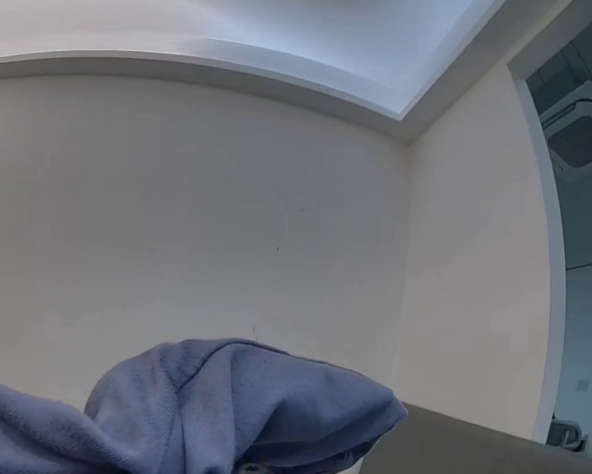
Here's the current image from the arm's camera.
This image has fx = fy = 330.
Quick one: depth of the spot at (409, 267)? 1.63m
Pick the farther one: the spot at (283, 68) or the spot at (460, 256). The spot at (283, 68)
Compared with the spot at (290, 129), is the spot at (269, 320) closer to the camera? Yes
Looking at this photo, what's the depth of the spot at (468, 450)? 0.80m
